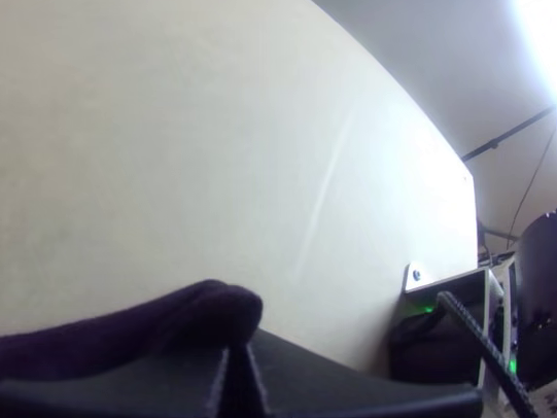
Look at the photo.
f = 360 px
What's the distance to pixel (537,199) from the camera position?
~46.8 inches

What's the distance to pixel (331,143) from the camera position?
~7.9 inches

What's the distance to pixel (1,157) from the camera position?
~3.6 inches

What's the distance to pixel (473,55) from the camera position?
~36.1 inches

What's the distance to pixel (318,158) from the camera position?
~7.4 inches

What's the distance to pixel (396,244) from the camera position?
~8.1 inches

